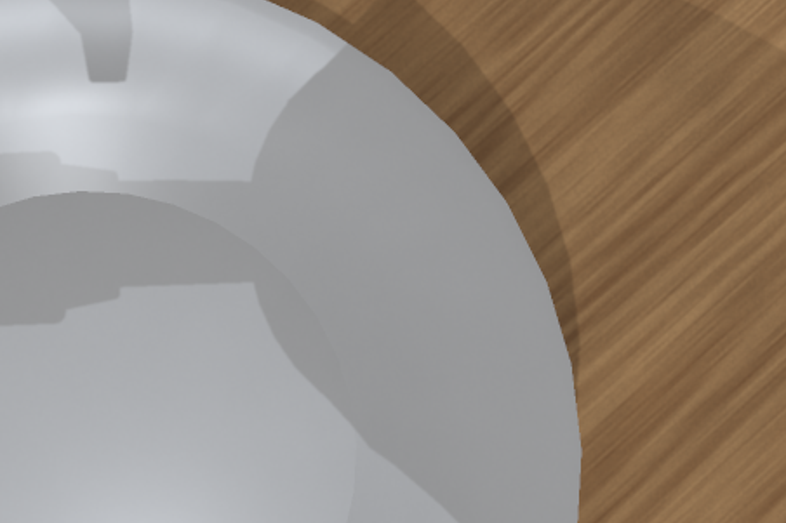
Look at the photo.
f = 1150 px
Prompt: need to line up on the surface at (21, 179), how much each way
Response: left 6.2 cm and up 0.9 cm

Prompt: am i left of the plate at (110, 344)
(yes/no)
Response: no

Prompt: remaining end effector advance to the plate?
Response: 8.2 cm

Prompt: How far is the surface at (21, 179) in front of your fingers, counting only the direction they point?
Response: 9.0 cm

